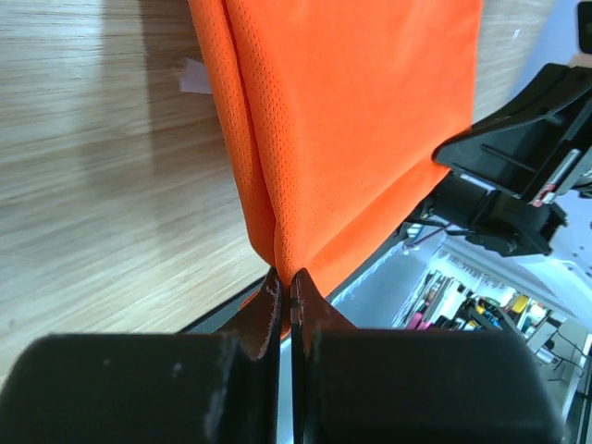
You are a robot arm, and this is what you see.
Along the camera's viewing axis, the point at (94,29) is 10.5 cm out.
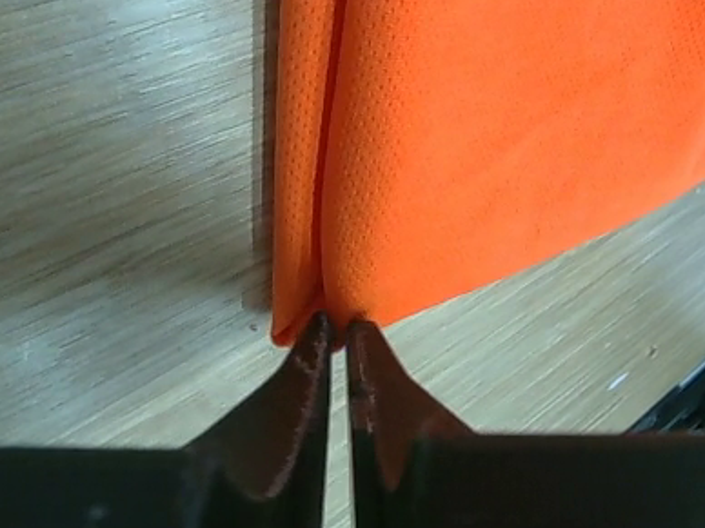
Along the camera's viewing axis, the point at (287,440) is 8.3 cm out.
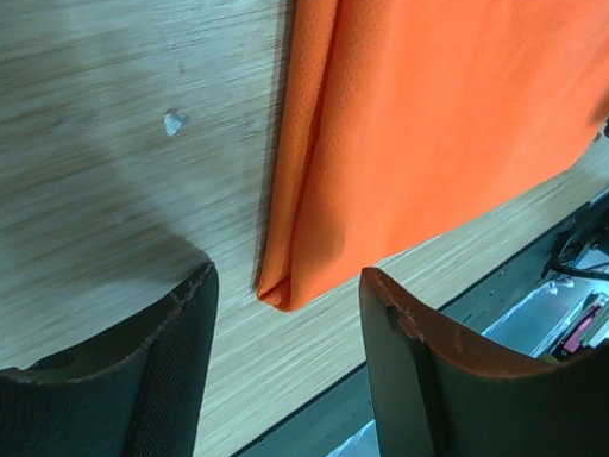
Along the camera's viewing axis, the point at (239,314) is 17.6 cm out.
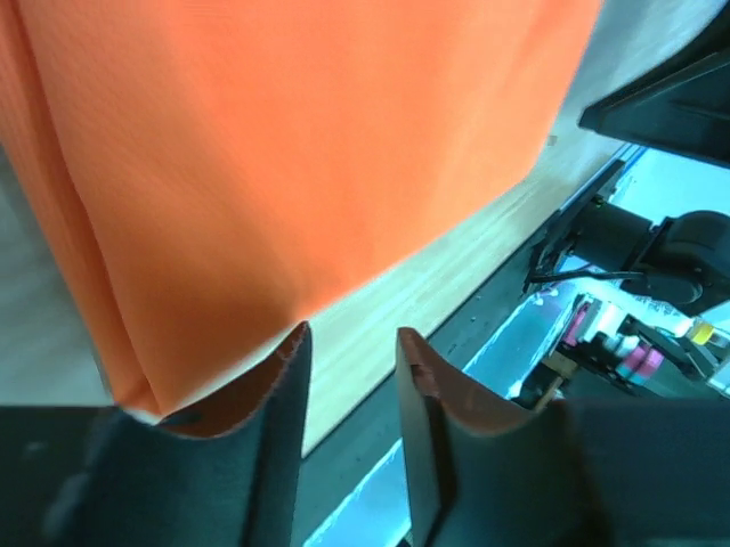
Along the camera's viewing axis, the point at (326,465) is 27.2 cm out.
